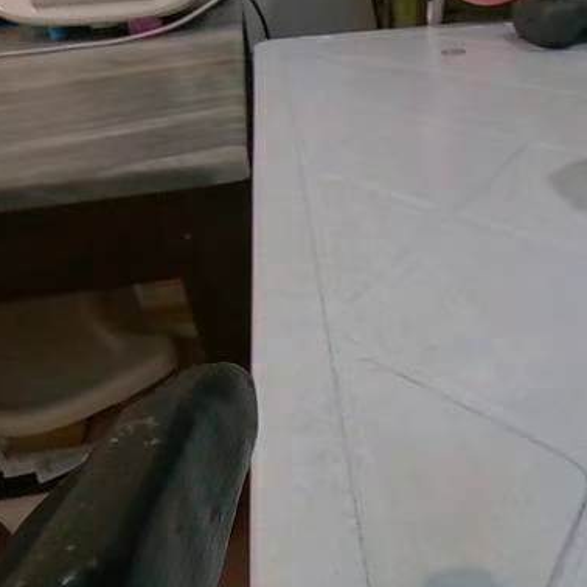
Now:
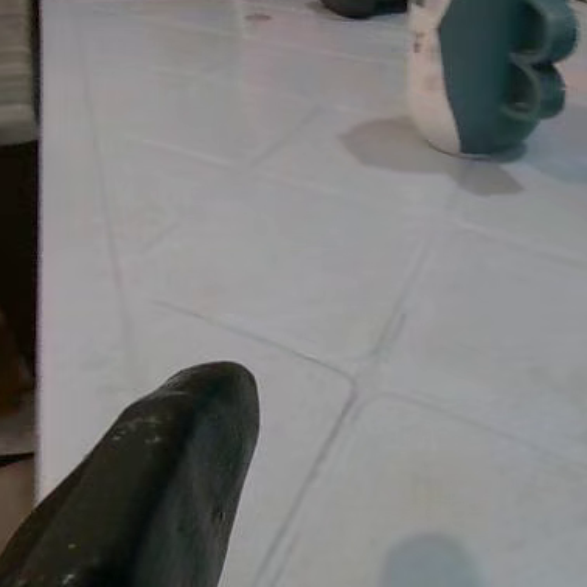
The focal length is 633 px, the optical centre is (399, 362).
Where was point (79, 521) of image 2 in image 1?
on the gripper
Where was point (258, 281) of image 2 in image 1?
[472, 343]
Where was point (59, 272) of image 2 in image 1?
[270, 321]
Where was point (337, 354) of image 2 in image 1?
[566, 438]
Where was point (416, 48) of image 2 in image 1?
out of view
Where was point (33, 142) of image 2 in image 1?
[246, 180]
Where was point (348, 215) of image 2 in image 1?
[565, 268]
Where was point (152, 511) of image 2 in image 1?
on the gripper
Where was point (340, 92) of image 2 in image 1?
[545, 128]
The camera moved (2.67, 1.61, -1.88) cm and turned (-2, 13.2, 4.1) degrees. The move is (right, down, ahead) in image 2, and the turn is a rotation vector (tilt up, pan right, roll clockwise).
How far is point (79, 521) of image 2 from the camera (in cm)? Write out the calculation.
Same point in image 1: it moves with the camera, so can't triangulate
Estimated depth ~ 6.0 cm
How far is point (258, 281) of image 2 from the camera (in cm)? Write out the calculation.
Same point in image 1: (472, 343)
Lens distortion: small
With the camera's turn undone = (472, 343) rotated by (2, -13.2, -4.1) degrees = (323, 321)
Parallax in x = 323 - 258 = 65 px
Pixels from centre = 323 - 399 = -76 px
Depth = (focal length * move right - pixels from centre * move ahead) / parallax = (633 * 2.67 - (-76) * (-1.88)) / 65 = (1690.11 - 142.88) / 65 = 1547.23 / 65 = 23.8 cm
